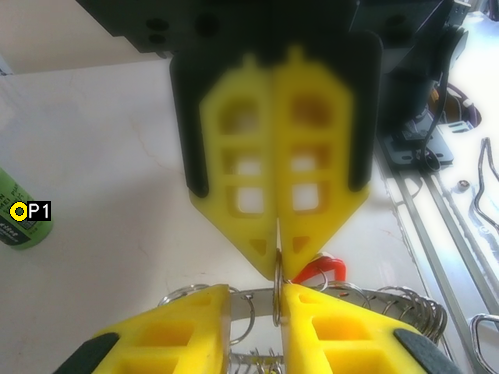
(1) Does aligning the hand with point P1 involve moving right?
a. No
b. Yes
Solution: a.
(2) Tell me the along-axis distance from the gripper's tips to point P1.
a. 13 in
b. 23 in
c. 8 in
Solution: c.
